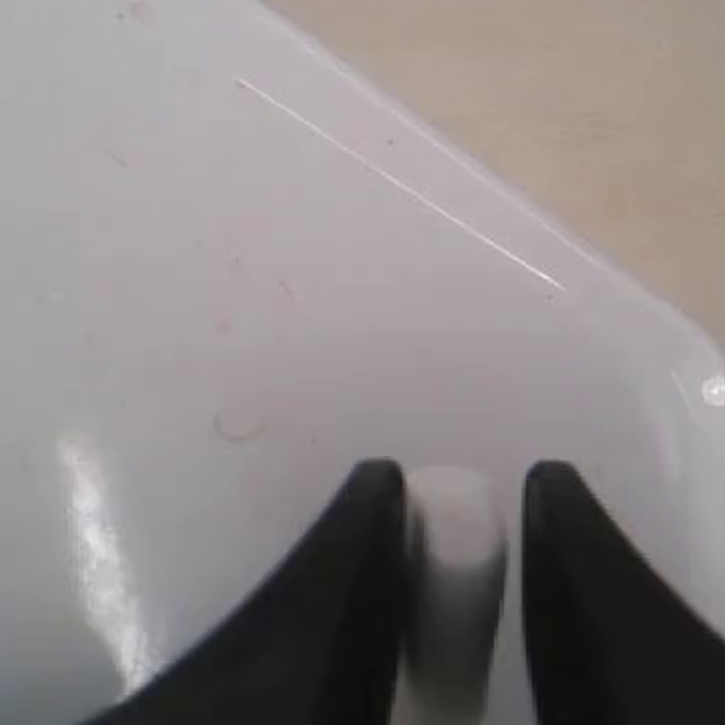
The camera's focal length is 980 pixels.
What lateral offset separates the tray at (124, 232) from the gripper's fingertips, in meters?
0.068 m left.
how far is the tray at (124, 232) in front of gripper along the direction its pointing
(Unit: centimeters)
Estimated 8.5 cm.
